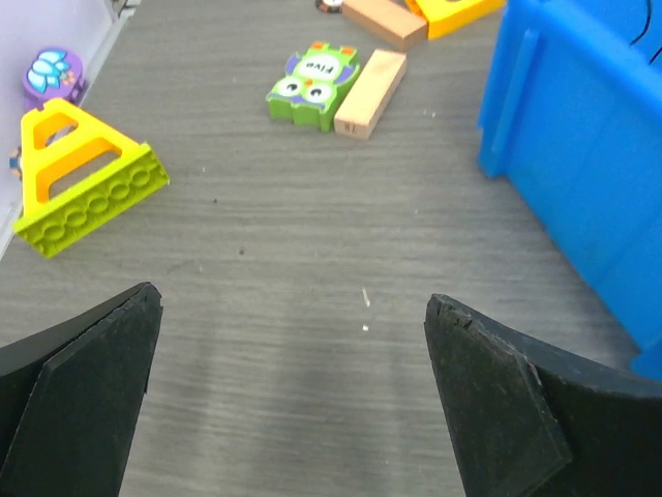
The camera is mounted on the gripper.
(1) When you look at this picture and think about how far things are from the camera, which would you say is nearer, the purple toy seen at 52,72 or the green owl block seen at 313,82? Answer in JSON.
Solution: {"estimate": "green owl block"}
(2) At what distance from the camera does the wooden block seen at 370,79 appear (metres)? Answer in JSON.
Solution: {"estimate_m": 0.314}
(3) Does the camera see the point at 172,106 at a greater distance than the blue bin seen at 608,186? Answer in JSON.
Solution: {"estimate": true}
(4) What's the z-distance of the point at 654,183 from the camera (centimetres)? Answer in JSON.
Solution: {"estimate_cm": 16.5}
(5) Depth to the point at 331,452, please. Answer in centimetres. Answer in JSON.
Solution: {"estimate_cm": 20.5}
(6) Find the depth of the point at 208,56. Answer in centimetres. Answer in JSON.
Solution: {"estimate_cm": 37.4}
